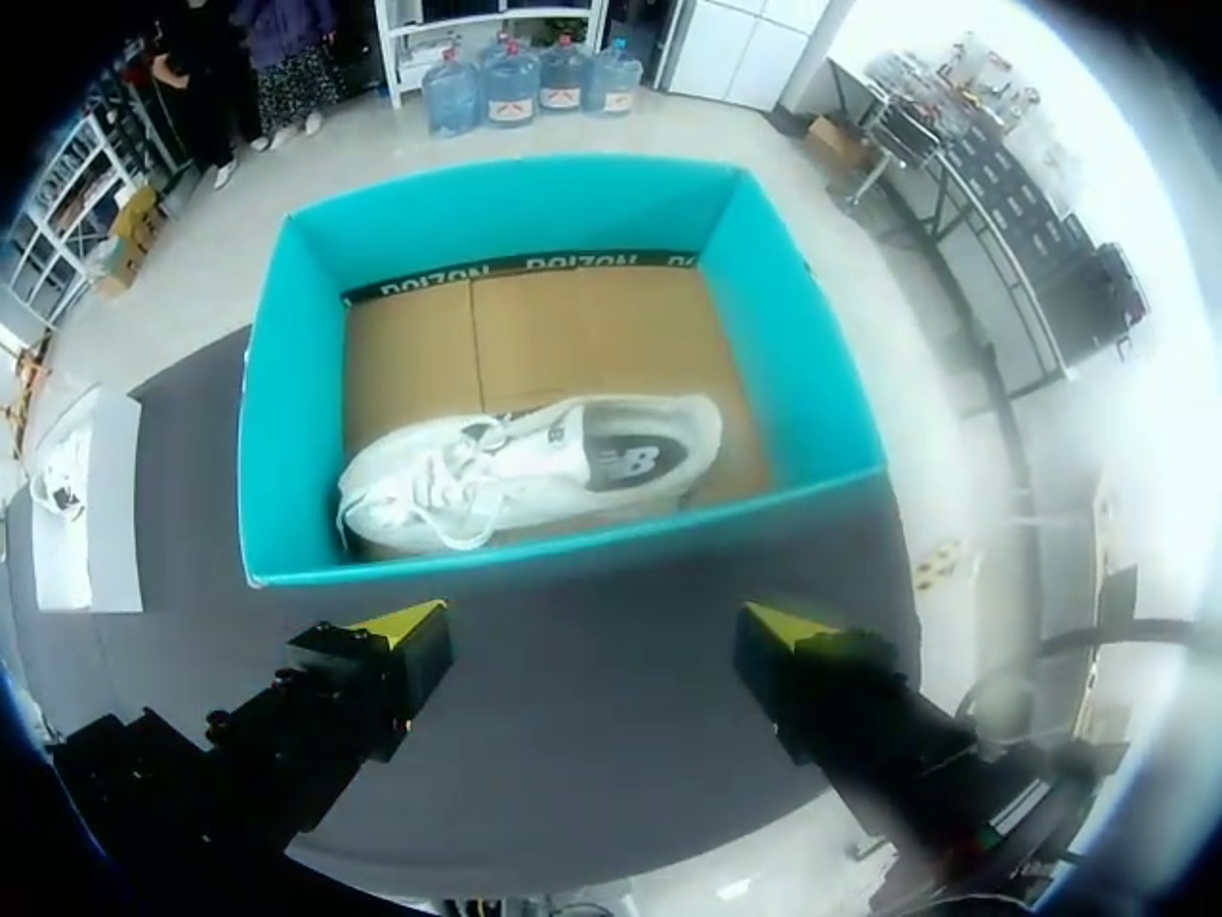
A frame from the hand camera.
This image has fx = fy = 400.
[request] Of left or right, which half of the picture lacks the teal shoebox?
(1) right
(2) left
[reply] 1
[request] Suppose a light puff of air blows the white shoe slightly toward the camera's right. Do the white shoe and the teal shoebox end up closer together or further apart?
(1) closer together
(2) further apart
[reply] 2
